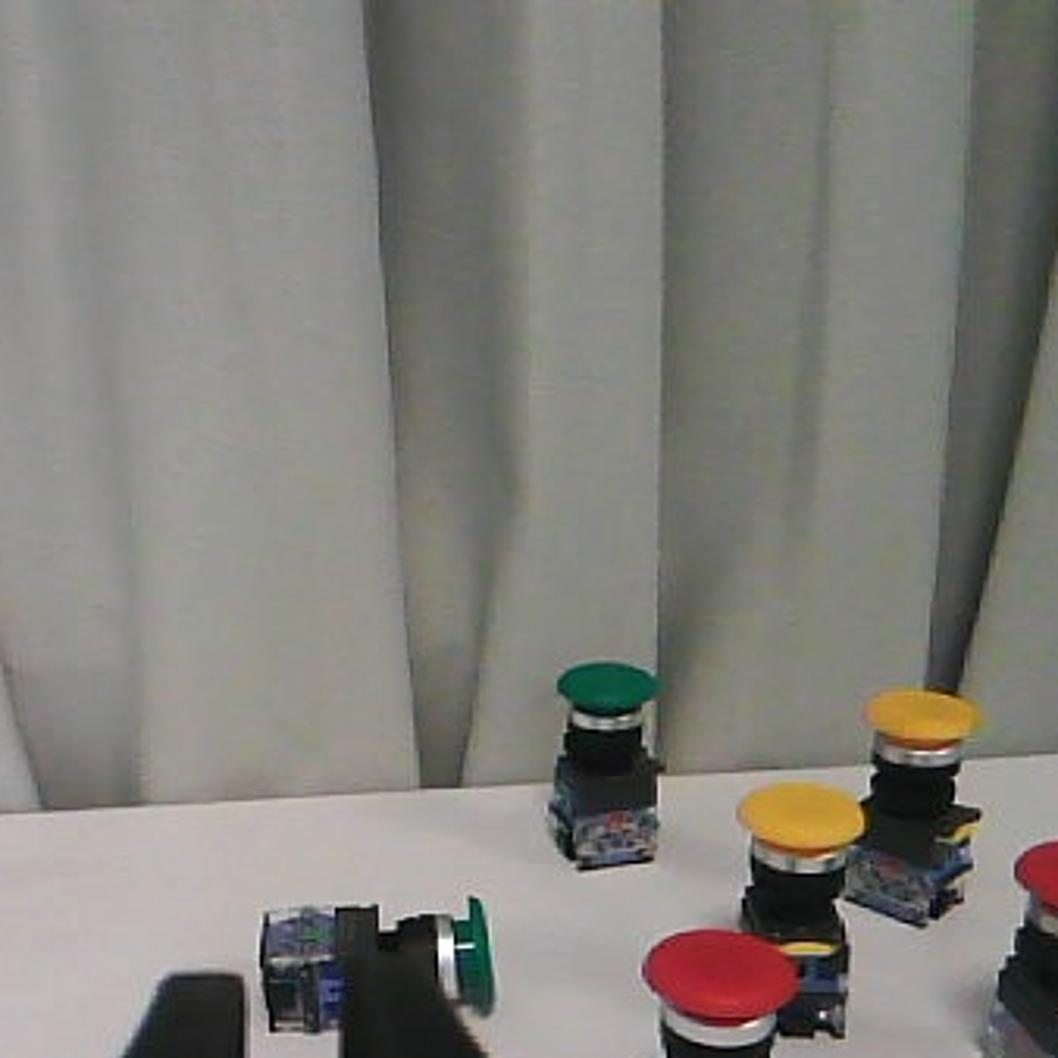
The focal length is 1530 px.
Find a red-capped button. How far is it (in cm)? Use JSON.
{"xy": [715, 971], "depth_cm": 40.1}
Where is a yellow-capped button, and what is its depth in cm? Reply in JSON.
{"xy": [790, 815], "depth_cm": 48.1}
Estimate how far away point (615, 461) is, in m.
0.621
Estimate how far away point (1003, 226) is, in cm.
61.2
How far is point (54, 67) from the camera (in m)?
0.564
